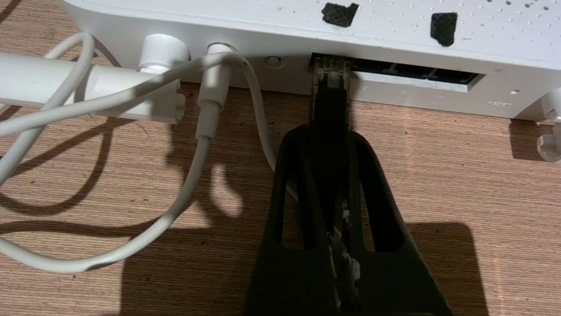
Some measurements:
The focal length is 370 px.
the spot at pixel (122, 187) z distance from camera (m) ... 0.118
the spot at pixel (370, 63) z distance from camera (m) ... 0.116
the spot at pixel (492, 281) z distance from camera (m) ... 0.117
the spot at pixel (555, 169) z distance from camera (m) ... 0.131
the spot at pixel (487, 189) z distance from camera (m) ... 0.127
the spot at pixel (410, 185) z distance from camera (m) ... 0.127
